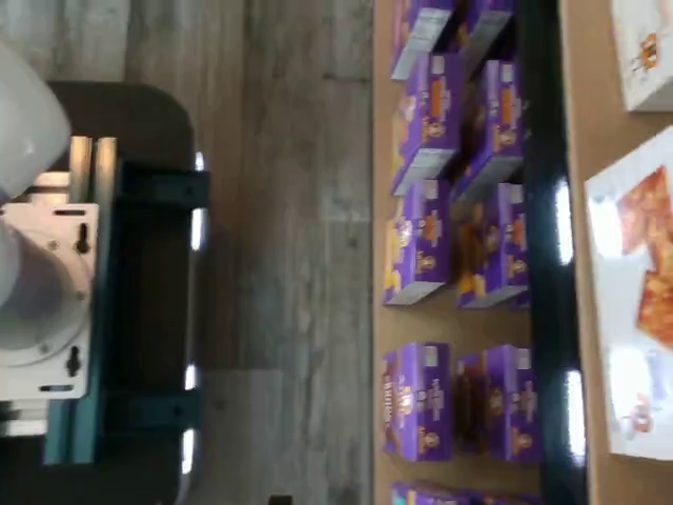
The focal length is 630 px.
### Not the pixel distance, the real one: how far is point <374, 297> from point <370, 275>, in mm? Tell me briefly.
The distance of point <374, 297> from point <370, 275> is about 77 millimetres.

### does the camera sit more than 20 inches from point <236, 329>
Yes.

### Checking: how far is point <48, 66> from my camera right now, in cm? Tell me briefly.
The camera sees point <48, 66> at a depth of 109.1 centimetres.

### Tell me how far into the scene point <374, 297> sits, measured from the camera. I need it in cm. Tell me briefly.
Looking through the camera, point <374, 297> is about 100.0 centimetres away.

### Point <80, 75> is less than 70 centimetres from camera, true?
No.

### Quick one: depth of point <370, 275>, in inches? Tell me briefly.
In camera coordinates, point <370, 275> has a depth of 42.1 inches.

